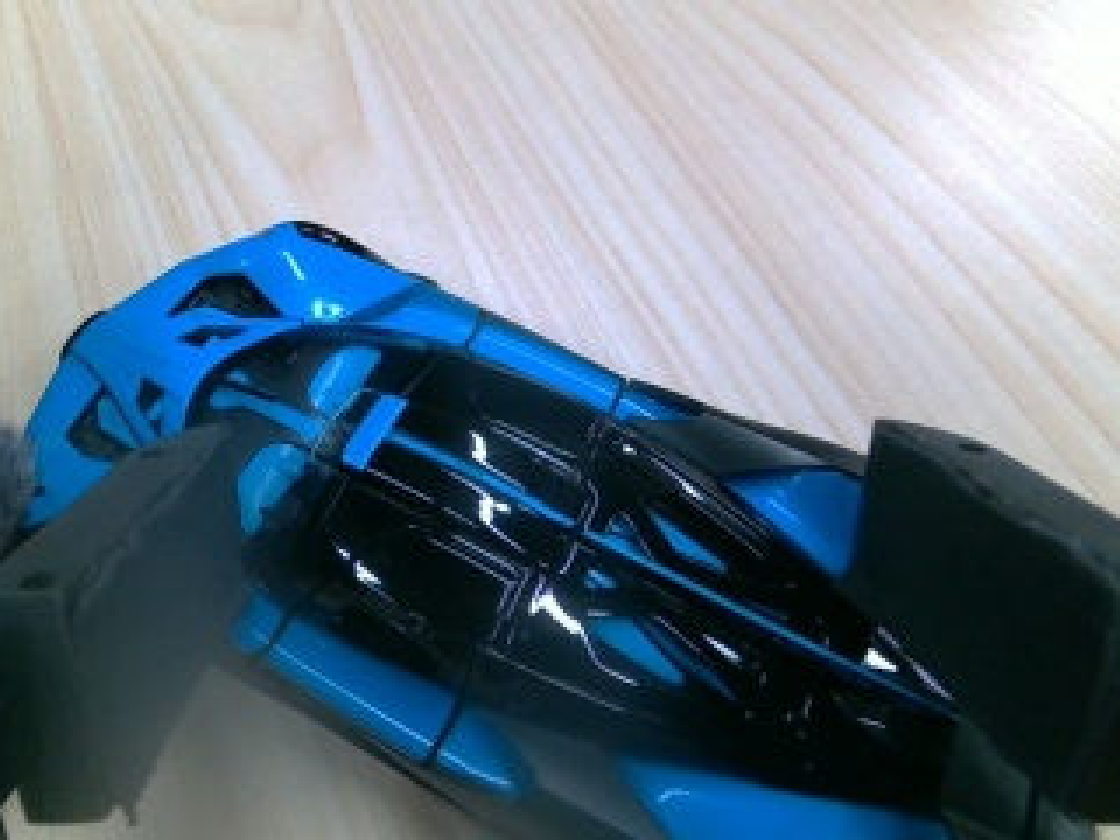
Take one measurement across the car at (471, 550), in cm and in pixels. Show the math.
True size: about 12.7 cm
Opposite edges: (56, 372), (947, 754)
Size in pixels = sqrt((947 - 56)^2 + (754 - 372)^2) = 969 px
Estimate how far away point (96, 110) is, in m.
0.18
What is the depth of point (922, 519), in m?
0.07
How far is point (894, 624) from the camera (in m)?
0.08
